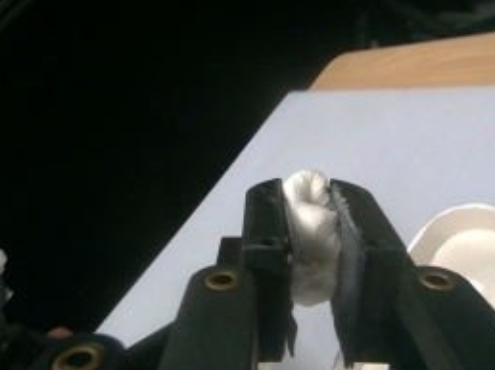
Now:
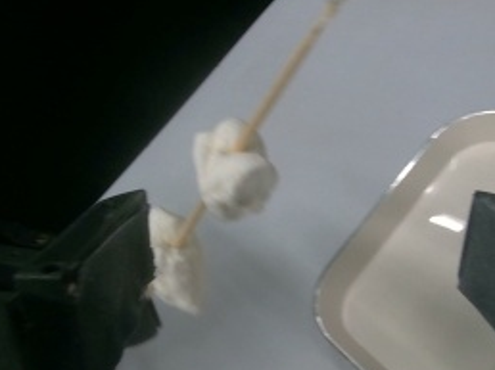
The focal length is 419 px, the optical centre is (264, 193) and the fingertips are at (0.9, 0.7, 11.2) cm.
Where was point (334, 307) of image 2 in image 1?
out of view
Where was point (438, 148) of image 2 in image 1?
[429, 236]
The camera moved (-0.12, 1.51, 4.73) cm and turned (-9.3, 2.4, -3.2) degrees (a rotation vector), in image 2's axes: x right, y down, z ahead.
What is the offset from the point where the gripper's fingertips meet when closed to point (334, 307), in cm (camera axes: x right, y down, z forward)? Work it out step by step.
In image 1: out of view, so can't triangulate
Depth ≈ 22.1 cm
Right of the camera = (x - centre x) · depth / focal length = (334 - 264) · 22.1 / 419 = 3.7 cm
Down from the camera = (y - centre y) · depth / focal length = (307 - 193) · 22.1 / 419 = 6.0 cm
From the fingertips = (right, down, depth) - fingertips = (3.7, 6.0, 22.1) - (0.9, 0.7, 11.2) = (2.8, 5.3, 10.9) cm
Between the fingers? no
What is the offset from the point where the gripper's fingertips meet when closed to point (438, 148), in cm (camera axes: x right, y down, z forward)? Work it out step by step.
In image 1: (429, 236)
Lens distortion: small
Corrected for the turn = (429, 236) rotated by (9.3, -2.4, 3.2) degrees = (408, 176)
Parallax in x = 408 - 438 = -30 px
Pixels from centre = 408 - 264 = 144 px
Depth = (focal length · move right - pixels from centre · move ahead) / parallax = (419 · (-0.12) - 144 · 4.73) / (-30) = (-50.28 - 681.12) / (-30) = -731.4 / (-30) = 24.4 cm
Right of the camera = (x - centre x) · depth / focal length = (438 - 264) · 24.4 / 419 = 10.1 cm
Down from the camera = (y - centre y) · depth / focal length = (148 - 193) · 24.4 / 419 = -2.6 cm
From the fingertips = (right, down, depth) - fingertips = (10.1, -2.6, 24.4) - (0.9, 0.7, 11.2) = (9.2, -3.3, 13.2) cm
Between the fingers? no
